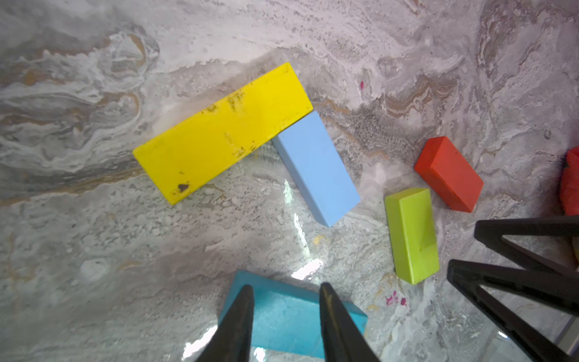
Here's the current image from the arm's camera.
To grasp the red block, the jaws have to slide right.
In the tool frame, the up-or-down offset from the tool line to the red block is 0.019 meters up.
